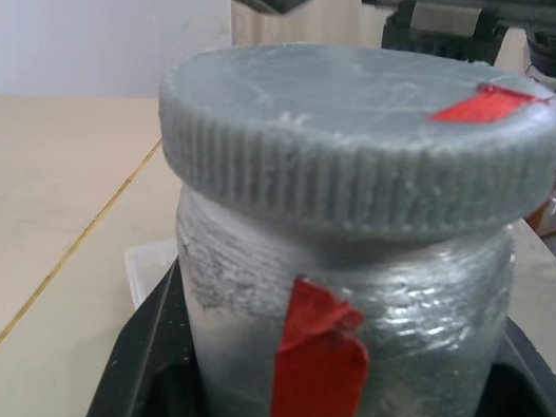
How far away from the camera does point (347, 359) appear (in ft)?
0.184

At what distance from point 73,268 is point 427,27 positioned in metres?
0.268

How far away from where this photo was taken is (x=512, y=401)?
2.45 inches

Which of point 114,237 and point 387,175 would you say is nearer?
point 387,175

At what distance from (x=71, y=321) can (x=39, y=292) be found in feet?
0.130

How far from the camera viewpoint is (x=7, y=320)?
0.241 meters

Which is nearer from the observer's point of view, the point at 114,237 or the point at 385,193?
the point at 385,193

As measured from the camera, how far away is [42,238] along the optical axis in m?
0.314

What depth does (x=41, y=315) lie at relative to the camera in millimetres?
245

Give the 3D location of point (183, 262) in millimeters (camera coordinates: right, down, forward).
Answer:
(-14, 8, 61)

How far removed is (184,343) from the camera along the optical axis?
6.1 centimetres

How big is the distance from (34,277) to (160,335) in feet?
0.854

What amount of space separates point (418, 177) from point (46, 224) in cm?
34.8

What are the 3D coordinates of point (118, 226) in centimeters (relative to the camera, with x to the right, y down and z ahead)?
(-12.8, 1.4, 32.9)

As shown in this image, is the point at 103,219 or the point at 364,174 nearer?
the point at 364,174

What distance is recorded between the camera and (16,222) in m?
0.336

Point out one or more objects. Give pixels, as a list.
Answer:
- ribbed grey lid (360, 135)
- jar (370, 325)

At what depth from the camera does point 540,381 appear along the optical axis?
0.199 ft
